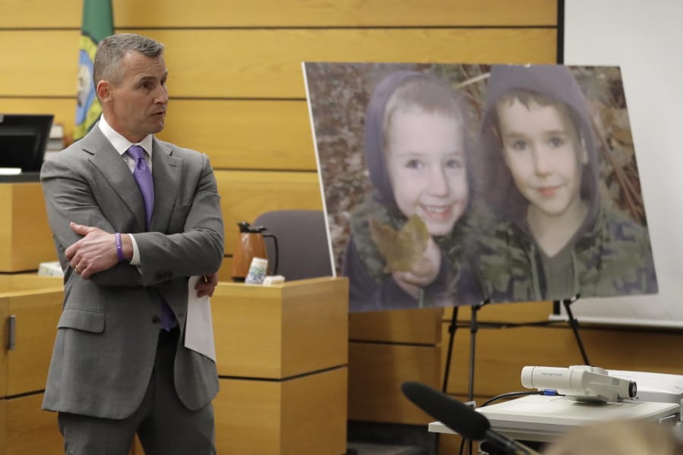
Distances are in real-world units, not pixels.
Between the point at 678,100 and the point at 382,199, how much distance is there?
1884 mm

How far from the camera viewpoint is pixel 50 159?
15.0ft

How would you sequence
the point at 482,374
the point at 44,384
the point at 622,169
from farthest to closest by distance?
the point at 482,374 > the point at 622,169 > the point at 44,384

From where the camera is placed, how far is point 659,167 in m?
8.55

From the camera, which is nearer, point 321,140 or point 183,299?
point 183,299

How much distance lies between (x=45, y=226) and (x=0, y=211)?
28cm

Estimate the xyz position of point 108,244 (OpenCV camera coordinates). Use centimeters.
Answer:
(-51, 4, 434)

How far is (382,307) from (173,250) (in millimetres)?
2806

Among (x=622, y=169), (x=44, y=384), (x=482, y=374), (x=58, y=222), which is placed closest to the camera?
(x=58, y=222)

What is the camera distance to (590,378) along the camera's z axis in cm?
365

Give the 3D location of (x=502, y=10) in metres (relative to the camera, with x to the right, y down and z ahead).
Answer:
(0.75, -1.01, 9.15)

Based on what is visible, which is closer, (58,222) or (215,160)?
(58,222)

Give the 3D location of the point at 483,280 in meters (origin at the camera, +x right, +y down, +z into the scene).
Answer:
(0.53, 0.20, 7.37)

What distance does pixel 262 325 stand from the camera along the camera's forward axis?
22.3 feet

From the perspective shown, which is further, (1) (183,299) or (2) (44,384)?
(2) (44,384)

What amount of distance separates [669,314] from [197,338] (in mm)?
4399

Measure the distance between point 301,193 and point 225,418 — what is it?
2.77 meters

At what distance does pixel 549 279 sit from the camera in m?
7.52

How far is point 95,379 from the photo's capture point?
14.1 ft

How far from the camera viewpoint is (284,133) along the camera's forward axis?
971cm

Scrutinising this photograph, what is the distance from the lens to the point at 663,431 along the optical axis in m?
1.24

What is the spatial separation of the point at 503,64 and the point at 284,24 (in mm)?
2263

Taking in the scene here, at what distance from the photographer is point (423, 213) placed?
23.9 ft
